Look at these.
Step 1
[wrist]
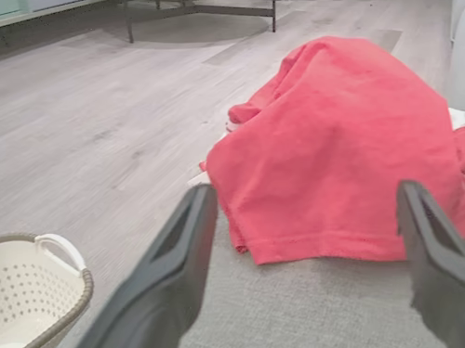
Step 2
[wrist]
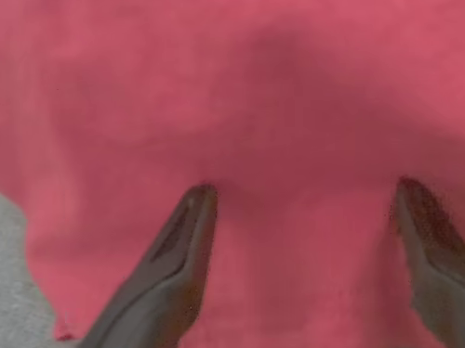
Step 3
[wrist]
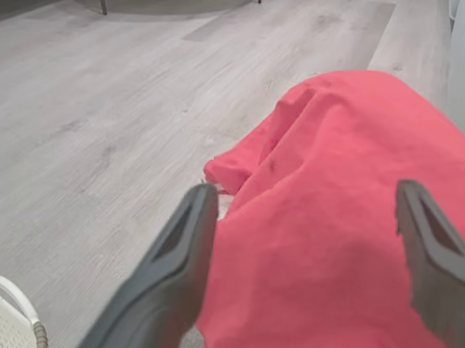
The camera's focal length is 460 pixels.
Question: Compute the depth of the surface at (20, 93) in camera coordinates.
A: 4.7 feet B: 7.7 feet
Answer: A

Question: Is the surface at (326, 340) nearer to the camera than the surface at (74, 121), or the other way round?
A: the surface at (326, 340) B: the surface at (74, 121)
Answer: A

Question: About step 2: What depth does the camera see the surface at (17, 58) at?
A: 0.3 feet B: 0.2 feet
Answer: A

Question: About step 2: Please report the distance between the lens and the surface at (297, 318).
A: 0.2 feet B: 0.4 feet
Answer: B

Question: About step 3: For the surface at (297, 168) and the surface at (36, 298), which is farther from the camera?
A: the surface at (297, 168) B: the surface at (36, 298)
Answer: B

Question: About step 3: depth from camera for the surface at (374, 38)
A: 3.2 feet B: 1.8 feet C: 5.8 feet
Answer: C

